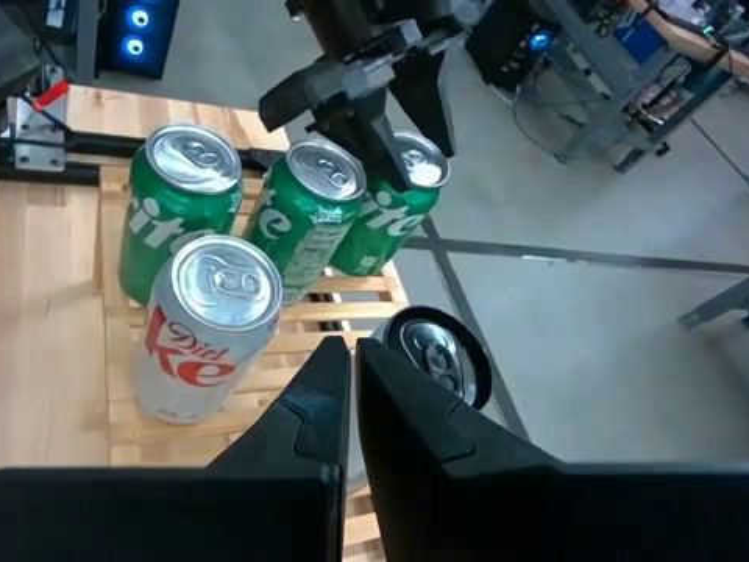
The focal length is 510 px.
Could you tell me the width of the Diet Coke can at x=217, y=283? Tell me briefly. 59 mm
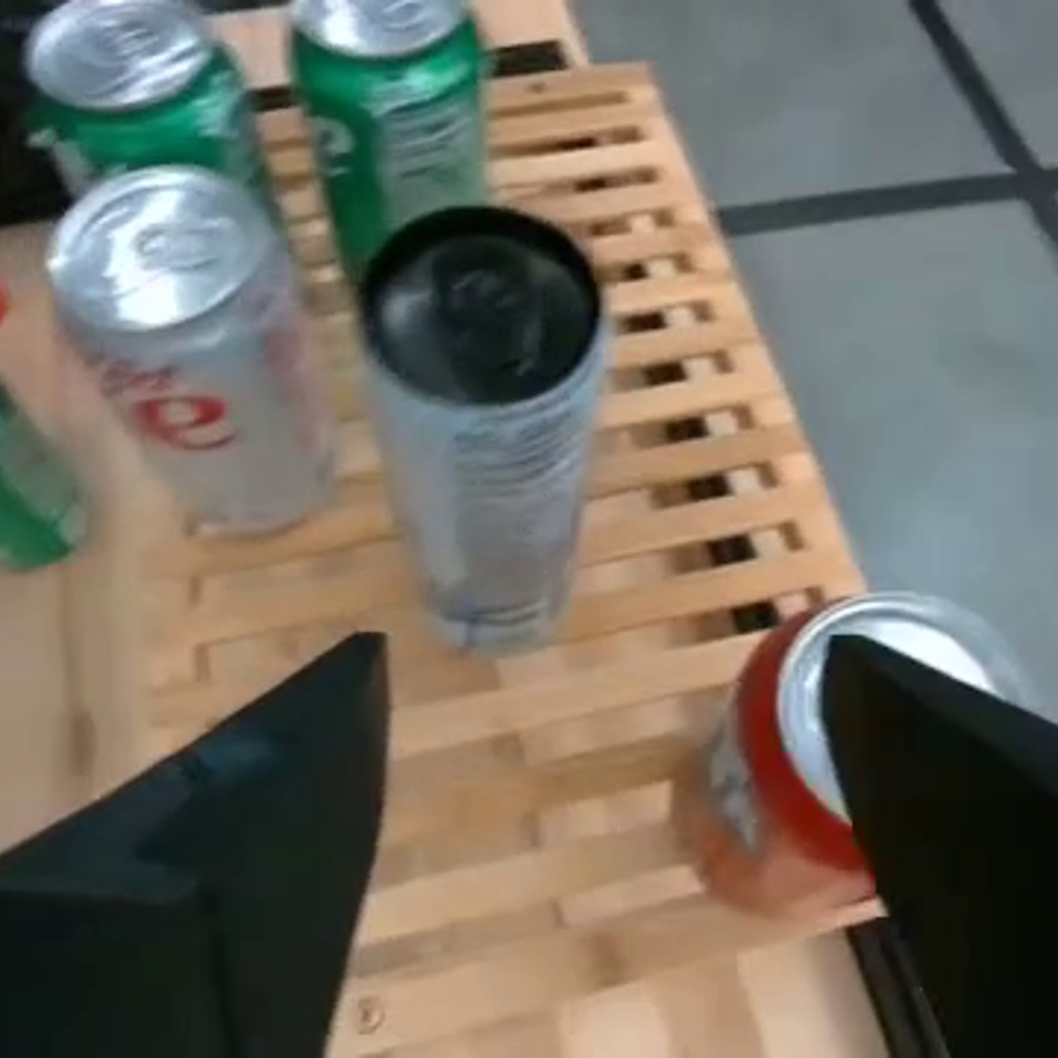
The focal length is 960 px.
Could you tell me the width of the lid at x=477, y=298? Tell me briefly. 51 mm
